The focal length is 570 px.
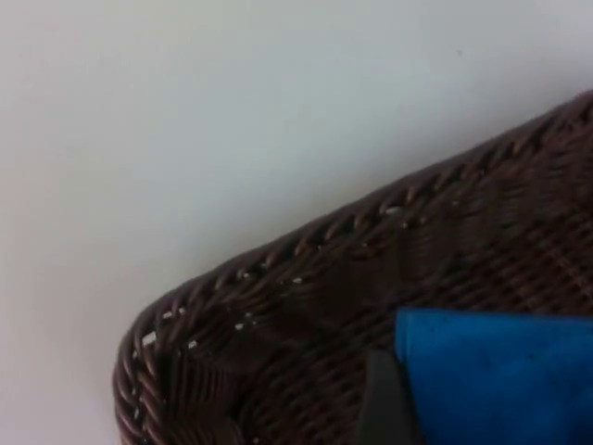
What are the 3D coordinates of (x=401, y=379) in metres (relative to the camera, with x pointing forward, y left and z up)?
(0.112, -0.020, -0.029)

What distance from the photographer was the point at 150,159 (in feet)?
0.93

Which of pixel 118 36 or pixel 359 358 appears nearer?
pixel 359 358

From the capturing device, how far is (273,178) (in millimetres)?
282

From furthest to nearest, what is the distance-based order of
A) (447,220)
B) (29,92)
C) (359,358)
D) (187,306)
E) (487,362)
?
(29,92)
(359,358)
(447,220)
(187,306)
(487,362)

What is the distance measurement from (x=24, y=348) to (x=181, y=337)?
0.337 ft

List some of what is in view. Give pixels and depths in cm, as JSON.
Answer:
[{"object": "cube", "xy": [497, 375], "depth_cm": 10.2}]

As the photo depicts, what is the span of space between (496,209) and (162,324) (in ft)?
0.47

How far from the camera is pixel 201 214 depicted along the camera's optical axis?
27.6 cm

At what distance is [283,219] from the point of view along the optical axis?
27.7 cm

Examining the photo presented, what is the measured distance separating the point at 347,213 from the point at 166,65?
5.79 inches

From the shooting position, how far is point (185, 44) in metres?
0.30

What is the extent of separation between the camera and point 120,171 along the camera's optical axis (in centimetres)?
28.1

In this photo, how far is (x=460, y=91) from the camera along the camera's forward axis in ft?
0.98

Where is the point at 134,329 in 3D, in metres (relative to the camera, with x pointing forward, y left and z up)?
(0.195, 0.056, -0.033)

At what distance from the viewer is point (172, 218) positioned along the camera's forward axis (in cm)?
27.5

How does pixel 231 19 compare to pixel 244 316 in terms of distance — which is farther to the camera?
pixel 231 19
